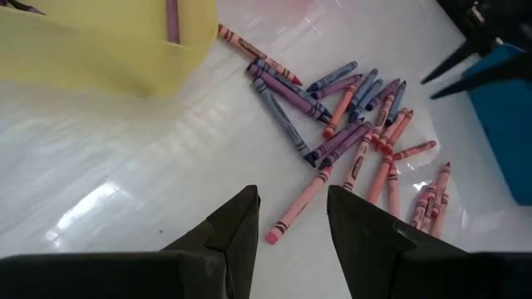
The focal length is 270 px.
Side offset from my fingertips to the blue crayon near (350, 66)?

right by 8.4 cm

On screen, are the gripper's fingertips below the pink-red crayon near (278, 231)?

no

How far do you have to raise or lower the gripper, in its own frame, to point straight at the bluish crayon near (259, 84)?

up by 3.1 cm

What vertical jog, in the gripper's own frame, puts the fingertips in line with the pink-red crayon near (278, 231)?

down by 6.5 cm

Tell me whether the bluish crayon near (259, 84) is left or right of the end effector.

left

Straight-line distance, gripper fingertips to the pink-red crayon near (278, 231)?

9.4 cm

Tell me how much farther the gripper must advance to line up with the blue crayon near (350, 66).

22.9 cm

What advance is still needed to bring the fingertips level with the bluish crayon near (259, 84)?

14.6 cm

